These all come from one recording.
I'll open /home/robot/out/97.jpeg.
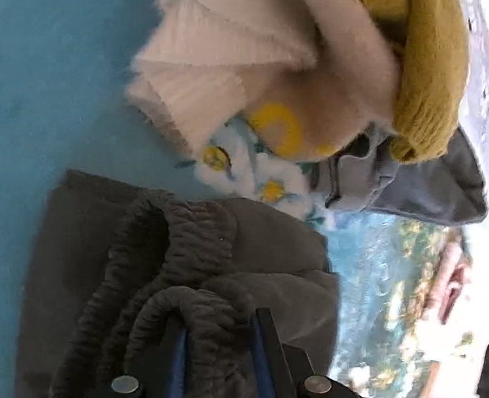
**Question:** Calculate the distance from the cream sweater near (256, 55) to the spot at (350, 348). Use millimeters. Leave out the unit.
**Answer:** 401

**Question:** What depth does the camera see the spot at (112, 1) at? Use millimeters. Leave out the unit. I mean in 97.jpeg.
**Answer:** 172

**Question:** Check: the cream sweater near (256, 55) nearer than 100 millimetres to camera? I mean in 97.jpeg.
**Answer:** no

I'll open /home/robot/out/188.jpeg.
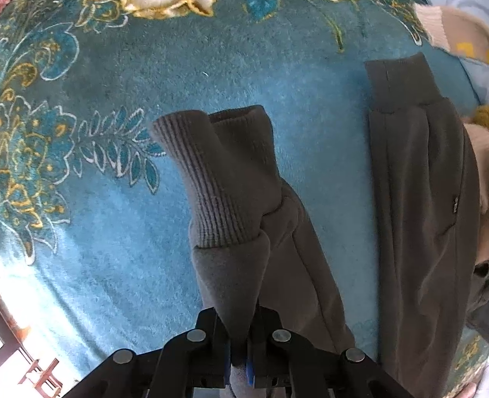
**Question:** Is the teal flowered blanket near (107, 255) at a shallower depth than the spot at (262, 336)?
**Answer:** no

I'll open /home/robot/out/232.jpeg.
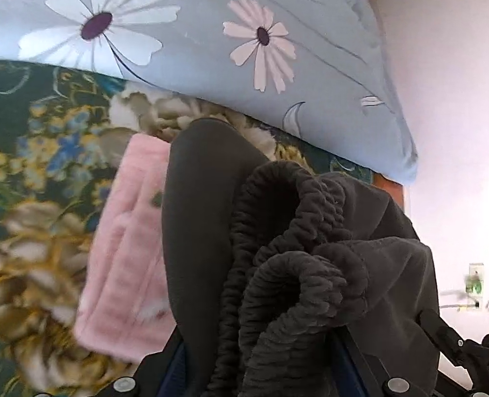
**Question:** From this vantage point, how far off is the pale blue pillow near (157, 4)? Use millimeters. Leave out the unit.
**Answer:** 298

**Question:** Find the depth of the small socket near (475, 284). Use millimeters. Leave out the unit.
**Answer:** 1146

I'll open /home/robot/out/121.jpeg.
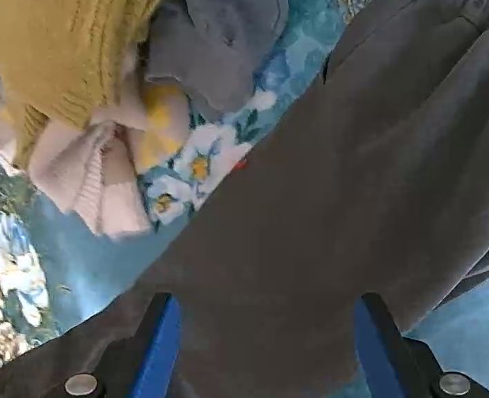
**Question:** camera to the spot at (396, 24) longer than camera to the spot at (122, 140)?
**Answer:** no

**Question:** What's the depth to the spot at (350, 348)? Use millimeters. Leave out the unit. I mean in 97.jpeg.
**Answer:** 439

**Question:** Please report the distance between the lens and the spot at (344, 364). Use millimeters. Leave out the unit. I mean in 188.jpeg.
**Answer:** 58

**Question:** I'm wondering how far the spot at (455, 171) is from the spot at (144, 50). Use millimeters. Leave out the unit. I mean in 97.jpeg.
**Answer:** 403

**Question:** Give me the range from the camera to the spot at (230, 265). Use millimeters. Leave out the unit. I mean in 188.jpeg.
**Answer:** 78

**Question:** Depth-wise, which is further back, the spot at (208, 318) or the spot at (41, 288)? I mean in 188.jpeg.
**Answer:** spot at (41, 288)

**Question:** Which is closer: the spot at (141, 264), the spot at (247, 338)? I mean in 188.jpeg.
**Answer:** spot at (247, 338)

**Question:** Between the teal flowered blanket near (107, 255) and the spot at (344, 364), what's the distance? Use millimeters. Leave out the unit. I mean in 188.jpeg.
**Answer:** 182

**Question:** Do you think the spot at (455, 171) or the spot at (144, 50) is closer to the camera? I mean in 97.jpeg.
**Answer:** spot at (144, 50)

